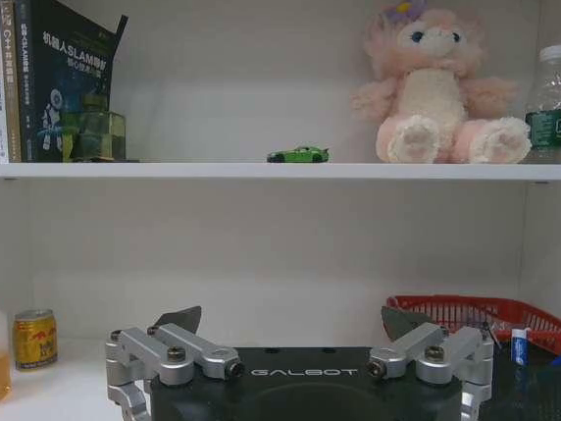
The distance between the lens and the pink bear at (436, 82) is 23 inches.
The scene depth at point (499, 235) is 28 inches.
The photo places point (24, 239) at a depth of 30 inches.
